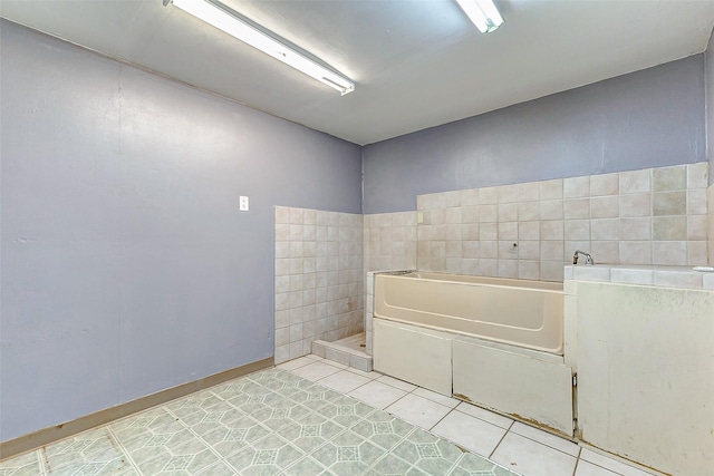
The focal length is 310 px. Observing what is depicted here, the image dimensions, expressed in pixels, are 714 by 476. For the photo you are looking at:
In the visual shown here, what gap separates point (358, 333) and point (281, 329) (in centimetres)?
112

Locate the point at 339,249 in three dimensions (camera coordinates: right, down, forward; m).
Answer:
(-0.19, 0.13, 3.48)

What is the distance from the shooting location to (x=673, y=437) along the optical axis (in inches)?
57.7

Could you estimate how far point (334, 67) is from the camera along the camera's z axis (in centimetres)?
211

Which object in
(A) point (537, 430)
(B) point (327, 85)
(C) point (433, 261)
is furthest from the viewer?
(C) point (433, 261)

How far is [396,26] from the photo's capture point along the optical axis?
5.56ft

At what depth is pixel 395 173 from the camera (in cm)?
353

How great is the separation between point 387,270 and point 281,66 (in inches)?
82.1

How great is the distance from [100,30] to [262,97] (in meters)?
1.04

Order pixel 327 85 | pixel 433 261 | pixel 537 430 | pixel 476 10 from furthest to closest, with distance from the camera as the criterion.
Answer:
1. pixel 433 261
2. pixel 327 85
3. pixel 537 430
4. pixel 476 10

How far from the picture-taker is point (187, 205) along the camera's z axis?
2309mm

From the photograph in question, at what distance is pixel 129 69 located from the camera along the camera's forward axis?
204 cm

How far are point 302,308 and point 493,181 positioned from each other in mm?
2165

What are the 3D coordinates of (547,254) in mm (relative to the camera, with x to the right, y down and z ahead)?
(1531, 135, 2490)

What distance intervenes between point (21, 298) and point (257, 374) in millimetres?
1600

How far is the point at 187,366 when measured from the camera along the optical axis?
2.28 m

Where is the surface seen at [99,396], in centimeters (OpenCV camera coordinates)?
(-158, 97, 190)

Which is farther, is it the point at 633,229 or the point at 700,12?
the point at 633,229

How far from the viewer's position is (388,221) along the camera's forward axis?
357 cm

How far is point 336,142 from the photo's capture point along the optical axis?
352 cm

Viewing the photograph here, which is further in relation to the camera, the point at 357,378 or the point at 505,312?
the point at 357,378

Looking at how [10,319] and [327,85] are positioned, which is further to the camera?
[327,85]

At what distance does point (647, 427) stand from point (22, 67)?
3752 mm
